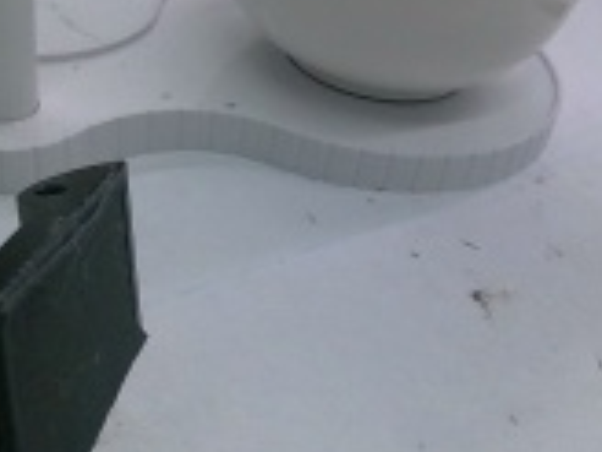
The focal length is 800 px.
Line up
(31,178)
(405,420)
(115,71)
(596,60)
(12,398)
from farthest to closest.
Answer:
(596,60), (115,71), (31,178), (405,420), (12,398)

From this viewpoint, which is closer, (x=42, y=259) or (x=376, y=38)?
(x=42, y=259)

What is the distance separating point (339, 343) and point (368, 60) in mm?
98

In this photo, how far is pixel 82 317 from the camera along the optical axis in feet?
0.30

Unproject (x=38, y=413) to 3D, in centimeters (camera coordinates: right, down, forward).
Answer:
(-2.6, 1.8, 8.0)

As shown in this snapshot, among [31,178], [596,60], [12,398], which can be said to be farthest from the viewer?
[596,60]

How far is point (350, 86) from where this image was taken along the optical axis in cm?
28.3

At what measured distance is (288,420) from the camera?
7.69 inches

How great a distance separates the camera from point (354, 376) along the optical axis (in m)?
0.21

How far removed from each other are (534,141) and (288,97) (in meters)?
0.10

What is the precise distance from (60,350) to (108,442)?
0.349 feet

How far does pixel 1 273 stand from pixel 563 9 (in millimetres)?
231

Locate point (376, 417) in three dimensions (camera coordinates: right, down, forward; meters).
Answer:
(0.019, 0.048, 0.200)

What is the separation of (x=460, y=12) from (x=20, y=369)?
19.9 centimetres

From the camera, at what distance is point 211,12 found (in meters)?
0.33

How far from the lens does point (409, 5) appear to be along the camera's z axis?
0.24 meters

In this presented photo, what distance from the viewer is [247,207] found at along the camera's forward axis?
256 millimetres

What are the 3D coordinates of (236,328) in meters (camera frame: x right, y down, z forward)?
(-0.017, 0.027, 0.216)

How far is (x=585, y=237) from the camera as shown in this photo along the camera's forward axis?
0.27 meters

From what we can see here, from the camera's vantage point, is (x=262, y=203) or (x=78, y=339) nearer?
(x=78, y=339)

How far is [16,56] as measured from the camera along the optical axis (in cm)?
23.9

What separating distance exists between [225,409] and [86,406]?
107 mm
